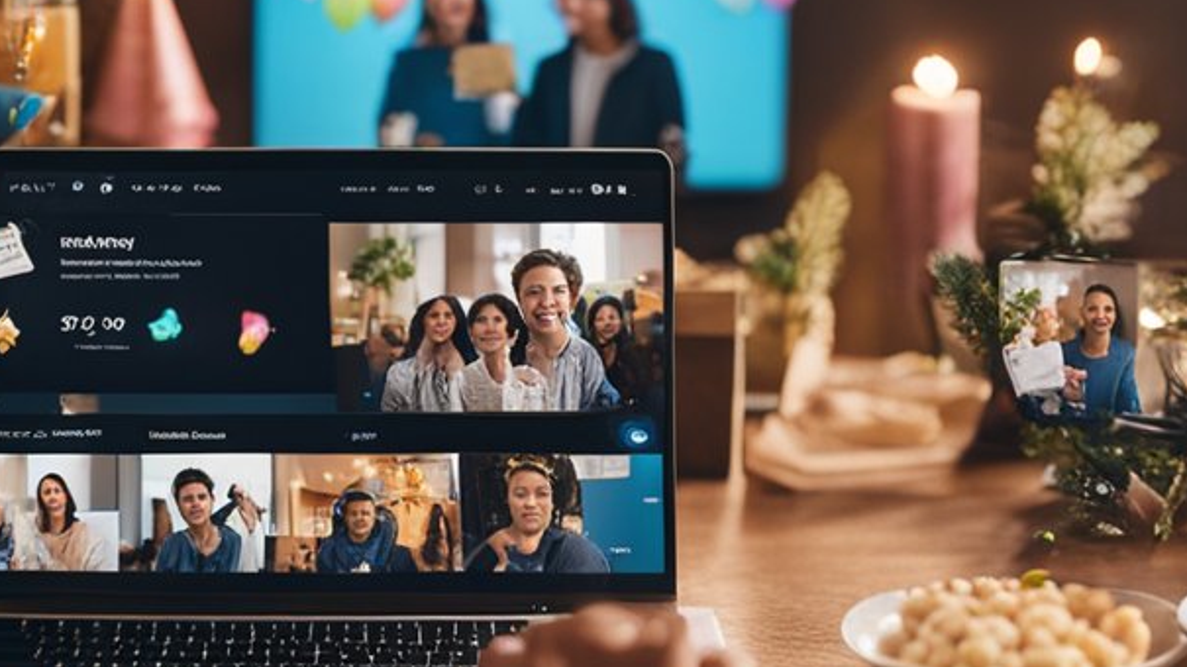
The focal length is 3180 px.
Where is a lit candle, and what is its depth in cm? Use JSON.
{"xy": [932, 169], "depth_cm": 173.3}
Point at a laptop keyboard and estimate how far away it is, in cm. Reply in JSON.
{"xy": [222, 664], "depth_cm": 127.1}
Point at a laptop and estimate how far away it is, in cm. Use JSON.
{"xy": [271, 465], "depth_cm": 133.8}
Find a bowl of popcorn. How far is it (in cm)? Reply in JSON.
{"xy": [1015, 644], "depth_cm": 123.7}
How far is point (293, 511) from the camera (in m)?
1.335
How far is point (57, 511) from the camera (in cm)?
134.1
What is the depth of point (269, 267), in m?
1.342
